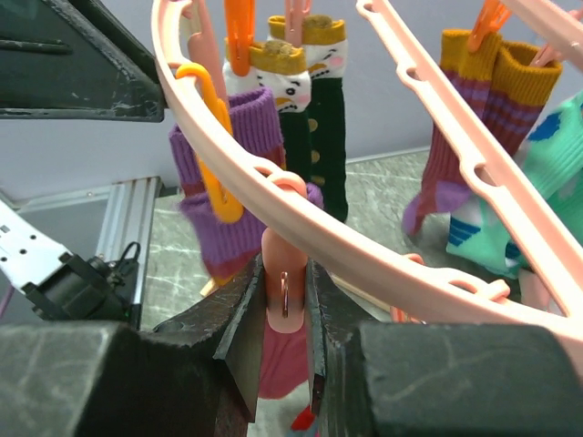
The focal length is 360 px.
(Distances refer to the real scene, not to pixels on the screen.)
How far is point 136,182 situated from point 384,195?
1.594ft

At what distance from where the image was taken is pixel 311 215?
9.6cm

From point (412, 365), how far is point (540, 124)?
0.416 meters

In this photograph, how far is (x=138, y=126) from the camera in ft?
2.058

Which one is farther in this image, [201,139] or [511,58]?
[511,58]

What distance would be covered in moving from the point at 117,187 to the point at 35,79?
2.094ft

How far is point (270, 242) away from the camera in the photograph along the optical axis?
11.7cm

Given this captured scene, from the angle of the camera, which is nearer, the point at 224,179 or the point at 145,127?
the point at 224,179

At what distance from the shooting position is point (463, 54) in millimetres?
315

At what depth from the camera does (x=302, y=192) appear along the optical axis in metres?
0.105

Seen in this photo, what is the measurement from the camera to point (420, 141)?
749 mm

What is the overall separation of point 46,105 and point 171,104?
1.86 inches

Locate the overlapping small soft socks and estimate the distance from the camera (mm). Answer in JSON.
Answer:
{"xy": [255, 127], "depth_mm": 170}

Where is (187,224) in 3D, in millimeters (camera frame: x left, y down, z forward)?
(201, 14, 643)

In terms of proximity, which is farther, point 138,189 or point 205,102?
point 138,189

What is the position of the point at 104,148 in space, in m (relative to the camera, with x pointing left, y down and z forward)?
(0.355, -0.124, 0.648)

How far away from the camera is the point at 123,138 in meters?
0.640

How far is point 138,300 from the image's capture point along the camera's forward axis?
551 millimetres
